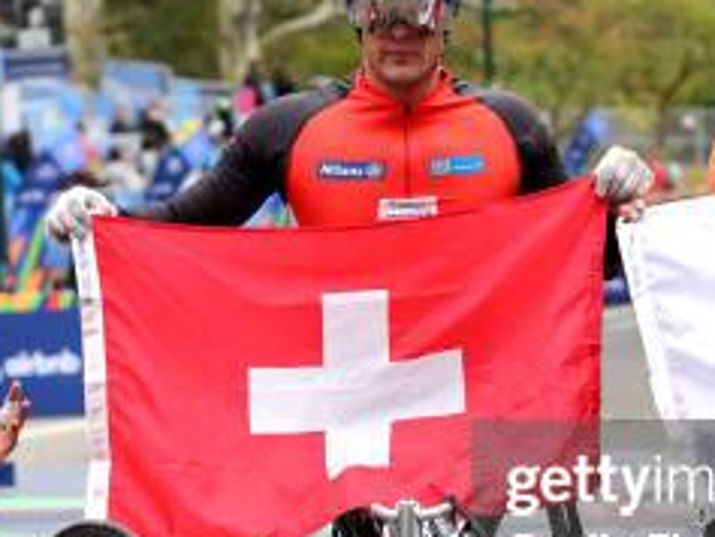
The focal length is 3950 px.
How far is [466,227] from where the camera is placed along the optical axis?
1003 cm

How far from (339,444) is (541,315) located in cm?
62

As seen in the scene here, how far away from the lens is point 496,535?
10.2m

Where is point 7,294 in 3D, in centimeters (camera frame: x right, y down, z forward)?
(-284, 21, 3195)

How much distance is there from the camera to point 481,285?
1003 cm

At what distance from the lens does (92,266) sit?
33.6 ft

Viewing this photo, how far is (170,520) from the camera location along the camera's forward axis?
10.0 metres

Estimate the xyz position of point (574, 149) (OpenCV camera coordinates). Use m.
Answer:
(2.96, -1.62, 53.81)

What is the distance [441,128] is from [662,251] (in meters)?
0.68

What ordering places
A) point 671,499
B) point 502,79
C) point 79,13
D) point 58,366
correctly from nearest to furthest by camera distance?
point 671,499 < point 58,366 < point 79,13 < point 502,79

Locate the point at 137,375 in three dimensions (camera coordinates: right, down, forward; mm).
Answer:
(-569, 277, 10179)

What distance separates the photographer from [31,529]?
56.8 feet

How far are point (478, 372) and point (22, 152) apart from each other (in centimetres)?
3322

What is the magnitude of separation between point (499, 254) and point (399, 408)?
469 mm

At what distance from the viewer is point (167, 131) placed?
4680 cm

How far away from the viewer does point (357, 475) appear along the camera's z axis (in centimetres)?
991

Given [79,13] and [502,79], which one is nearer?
[79,13]

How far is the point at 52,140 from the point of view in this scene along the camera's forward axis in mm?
44255

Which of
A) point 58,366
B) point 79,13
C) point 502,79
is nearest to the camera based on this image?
point 58,366

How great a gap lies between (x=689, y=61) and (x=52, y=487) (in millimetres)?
60628

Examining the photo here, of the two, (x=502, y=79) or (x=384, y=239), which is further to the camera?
(x=502, y=79)

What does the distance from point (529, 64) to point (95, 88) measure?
18856mm

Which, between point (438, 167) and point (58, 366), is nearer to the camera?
point (438, 167)
